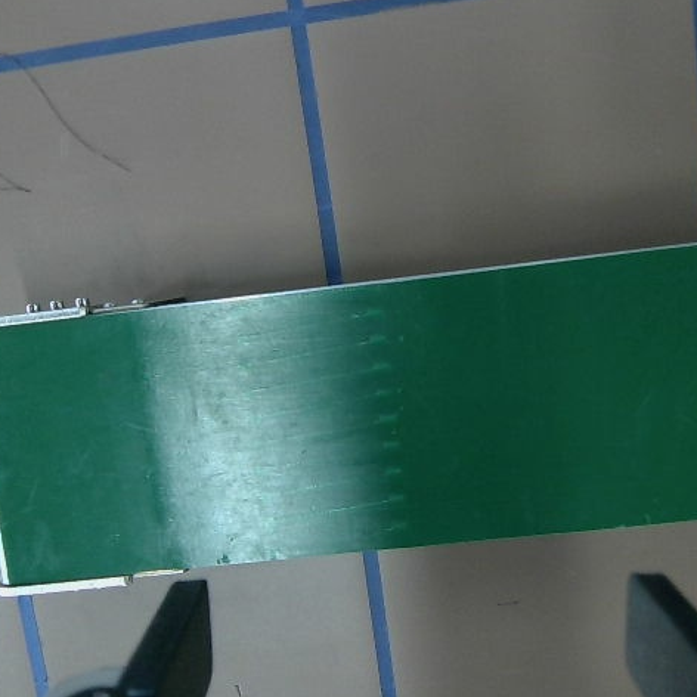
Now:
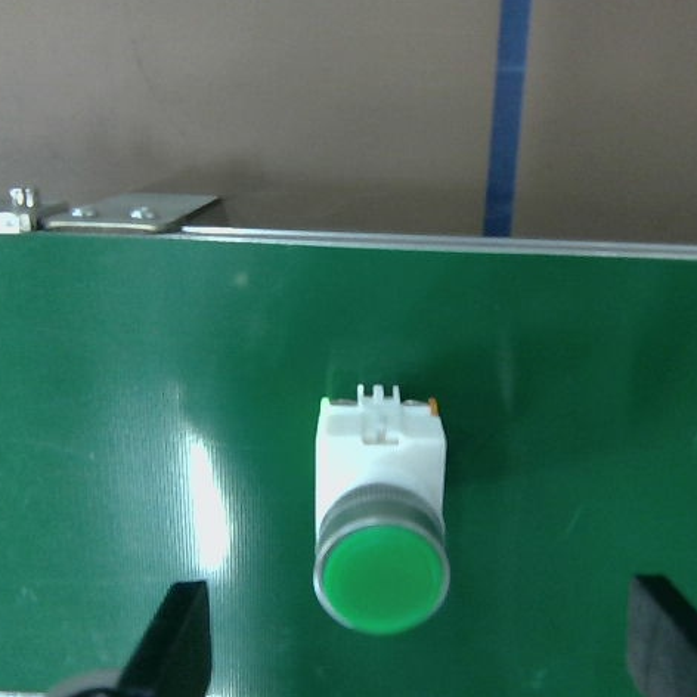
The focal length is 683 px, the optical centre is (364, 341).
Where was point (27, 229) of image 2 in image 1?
[84, 314]
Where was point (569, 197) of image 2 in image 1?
[370, 265]
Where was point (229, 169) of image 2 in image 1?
[187, 281]
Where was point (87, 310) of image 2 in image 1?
[117, 352]
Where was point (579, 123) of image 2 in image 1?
[366, 226]
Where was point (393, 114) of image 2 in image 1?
[268, 238]
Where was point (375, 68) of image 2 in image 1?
[254, 217]
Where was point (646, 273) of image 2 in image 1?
[378, 290]
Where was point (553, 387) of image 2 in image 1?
[349, 355]
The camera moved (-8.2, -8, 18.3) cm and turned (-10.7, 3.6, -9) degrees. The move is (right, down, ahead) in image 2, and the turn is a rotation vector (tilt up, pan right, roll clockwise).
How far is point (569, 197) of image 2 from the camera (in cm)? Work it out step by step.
In image 1: (370, 265)
Lens distortion: small
Without the rotation = (370, 265) rotated by (10.7, -3.6, 9) degrees = (349, 130)
Disparity in x = 349 - 569 = -220 px
Pixels from centre = 349 - 364 = -15 px
Depth = (focal length * move right - pixels from centre * move ahead) / disparity = (683 * (-8.2) - (-15) * 18.3) / (-220) = (-5600.6 - (-274.5)) / (-220) = -5326.1 / (-220) = 24.2 cm
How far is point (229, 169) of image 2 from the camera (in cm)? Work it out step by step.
In image 1: (187, 281)
Lens distortion: small
Without the rotation = (187, 281) rotated by (10.7, -3.6, 9) degrees = (155, 114)
Disparity in x = 155 - 229 = -74 px
Pixels from centre = 155 - 364 = -209 px
Depth = (focal length * move right - pixels from centre * move ahead) / disparity = (683 * (-8.2) - (-209) * 18.3) / (-74) = (-5600.6 - (-3824.7)) / (-74) = -1775.9 / (-74) = 24.0 cm
